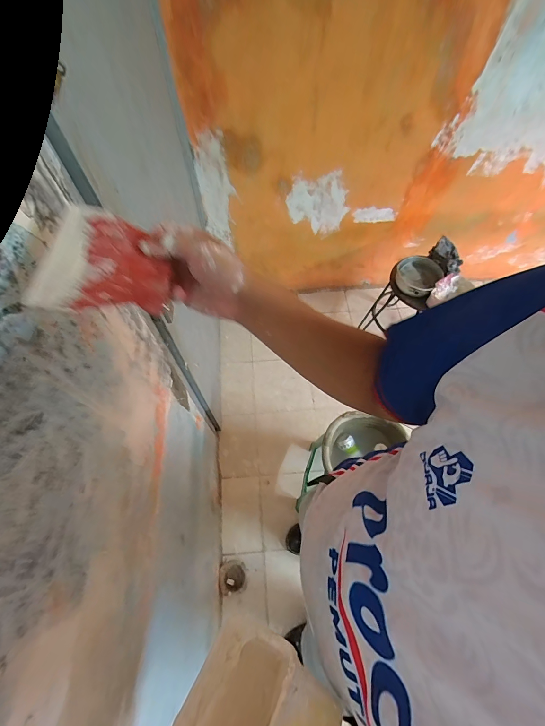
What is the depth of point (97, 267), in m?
0.296
